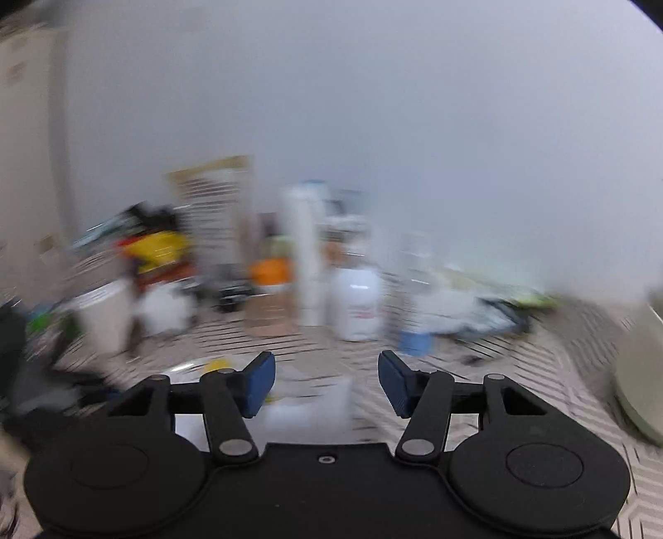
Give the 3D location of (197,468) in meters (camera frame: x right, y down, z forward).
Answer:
(-0.024, 0.033, 0.046)

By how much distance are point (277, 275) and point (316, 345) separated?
5.12 inches

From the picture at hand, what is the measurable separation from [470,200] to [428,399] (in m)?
0.42

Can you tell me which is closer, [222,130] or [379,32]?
[379,32]

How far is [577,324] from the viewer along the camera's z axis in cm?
33.6

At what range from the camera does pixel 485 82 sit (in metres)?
0.33

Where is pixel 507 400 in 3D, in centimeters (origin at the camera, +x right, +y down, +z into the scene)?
(5.7, 3.5, 8.0)

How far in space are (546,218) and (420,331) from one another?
28.9 cm

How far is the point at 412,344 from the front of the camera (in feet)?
1.03

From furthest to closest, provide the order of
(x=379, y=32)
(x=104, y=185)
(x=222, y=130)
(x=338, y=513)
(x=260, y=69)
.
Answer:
1. (x=104, y=185)
2. (x=222, y=130)
3. (x=260, y=69)
4. (x=379, y=32)
5. (x=338, y=513)

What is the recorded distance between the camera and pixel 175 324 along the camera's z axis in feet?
1.31

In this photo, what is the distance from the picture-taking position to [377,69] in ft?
1.27

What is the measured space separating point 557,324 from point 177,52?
0.87m

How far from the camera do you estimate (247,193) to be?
547mm

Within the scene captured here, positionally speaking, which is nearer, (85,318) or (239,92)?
(85,318)

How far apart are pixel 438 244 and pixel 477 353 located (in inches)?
8.16

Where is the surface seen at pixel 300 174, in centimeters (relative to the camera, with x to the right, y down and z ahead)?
(-4.3, -19.7, 50.6)

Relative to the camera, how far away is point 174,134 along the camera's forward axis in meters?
0.55

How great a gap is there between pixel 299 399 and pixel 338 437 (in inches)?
2.35

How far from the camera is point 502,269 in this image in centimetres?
43.5

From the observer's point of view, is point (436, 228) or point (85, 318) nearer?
point (85, 318)

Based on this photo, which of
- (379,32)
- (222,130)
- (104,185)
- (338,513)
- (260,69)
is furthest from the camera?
(104,185)

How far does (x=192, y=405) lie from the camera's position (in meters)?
0.09
